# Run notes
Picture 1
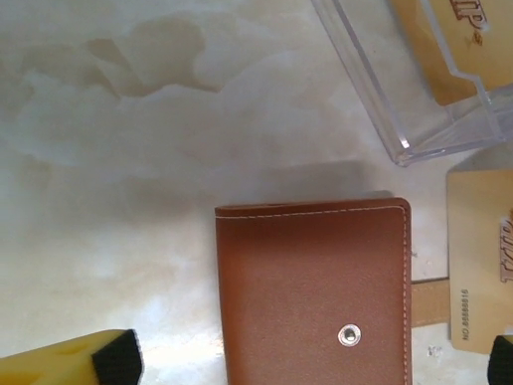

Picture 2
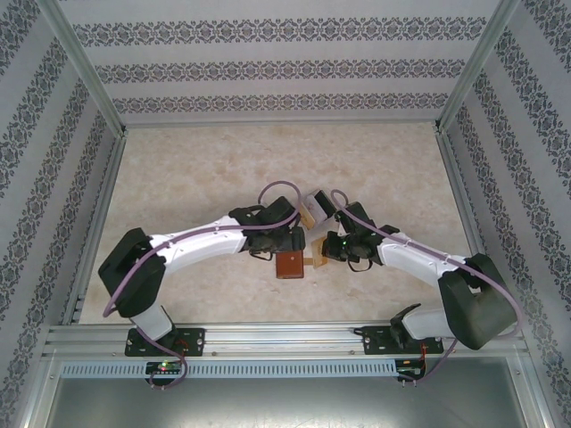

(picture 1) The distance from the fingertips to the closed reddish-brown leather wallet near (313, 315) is 57 mm.
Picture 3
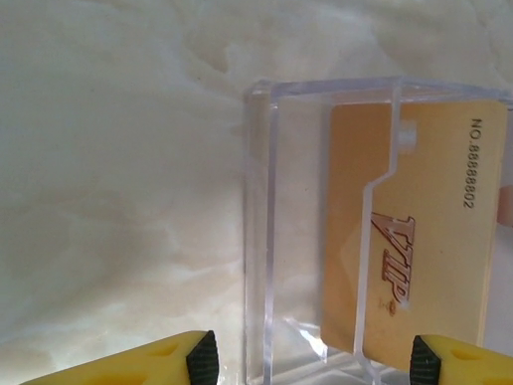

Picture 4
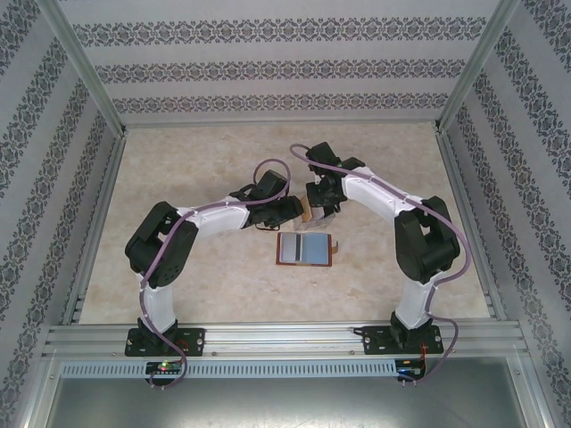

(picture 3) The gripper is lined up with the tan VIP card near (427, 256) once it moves 34 mm to the right and 7 mm up.
